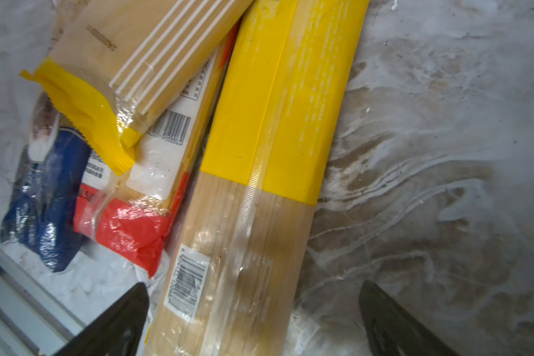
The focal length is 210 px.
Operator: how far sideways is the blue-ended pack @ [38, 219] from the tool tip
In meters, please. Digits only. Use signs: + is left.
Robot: +0.166
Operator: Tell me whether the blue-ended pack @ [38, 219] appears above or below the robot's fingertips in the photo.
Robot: above
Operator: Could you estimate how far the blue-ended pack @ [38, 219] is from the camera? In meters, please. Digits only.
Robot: 0.166
